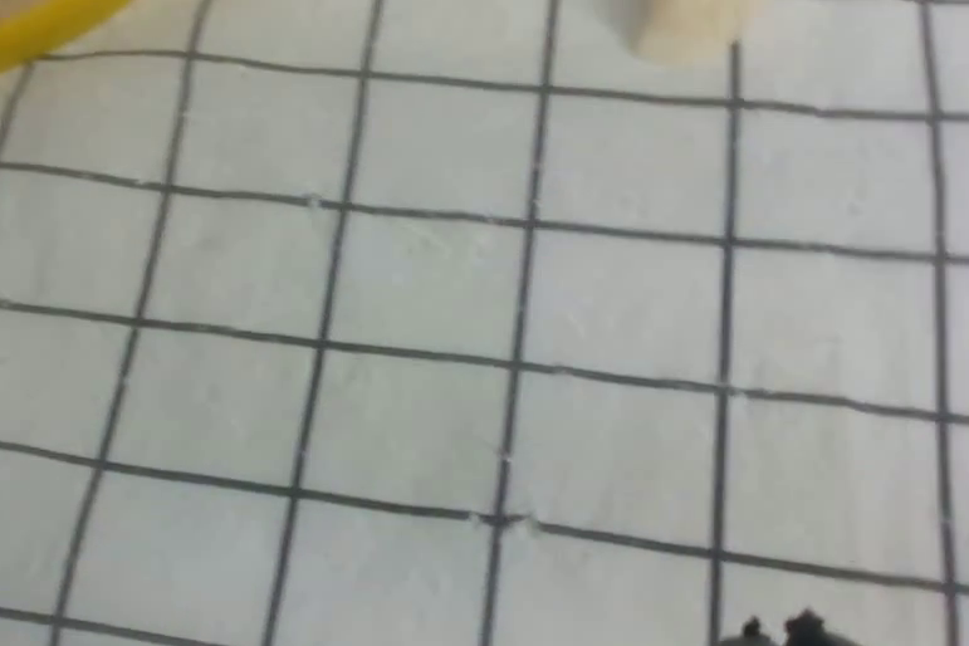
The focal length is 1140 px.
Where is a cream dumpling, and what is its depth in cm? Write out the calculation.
Location: (694, 15)
Edges: (642, 21), (750, 21)
Size in the image = 750 - 642 = 108 px
Actual size ≈ 2.8 cm
Depth = focal length · actual size / size in the image = 1140 · 2.8 / 108 = 29.6 cm
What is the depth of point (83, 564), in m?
0.267
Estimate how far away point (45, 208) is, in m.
0.305
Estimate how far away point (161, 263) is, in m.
0.296
